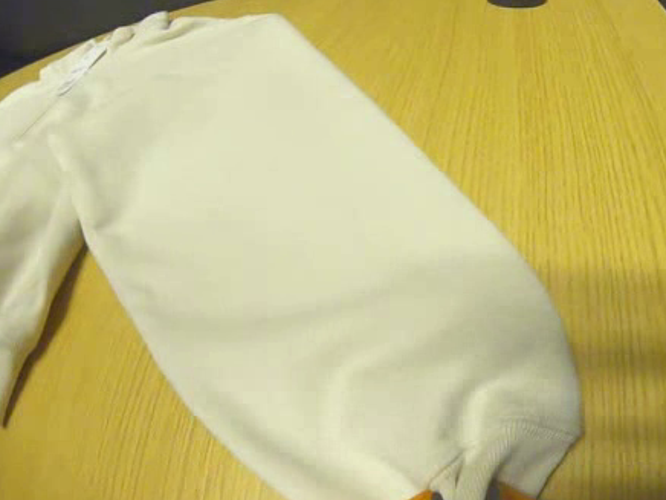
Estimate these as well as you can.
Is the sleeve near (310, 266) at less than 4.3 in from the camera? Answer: No.
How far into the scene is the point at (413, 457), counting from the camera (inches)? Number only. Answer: 5.7
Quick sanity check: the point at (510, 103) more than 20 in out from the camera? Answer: No.
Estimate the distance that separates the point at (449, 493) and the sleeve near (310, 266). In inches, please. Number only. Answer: 4.8
